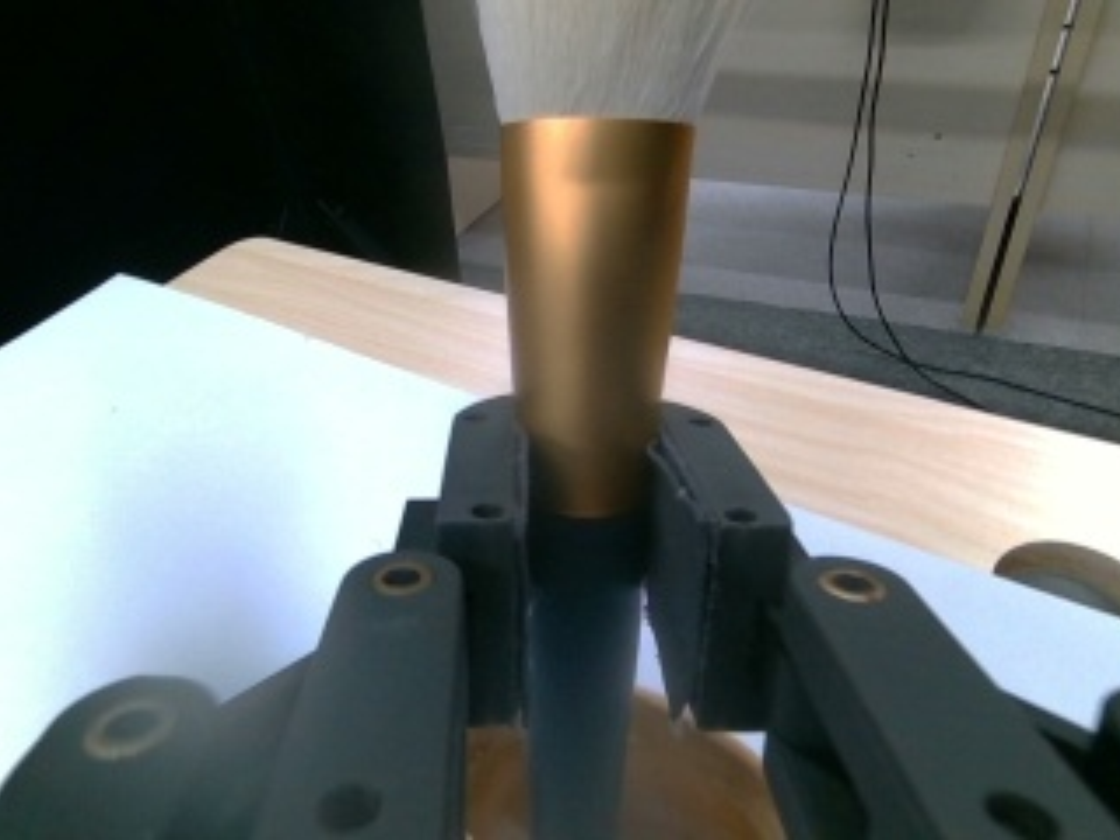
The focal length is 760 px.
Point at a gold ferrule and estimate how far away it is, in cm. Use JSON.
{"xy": [593, 166], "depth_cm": 7.0}
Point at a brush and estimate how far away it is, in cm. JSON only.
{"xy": [600, 61], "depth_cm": 6.9}
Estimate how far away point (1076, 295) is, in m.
1.391
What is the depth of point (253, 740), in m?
0.061
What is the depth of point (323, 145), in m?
1.294
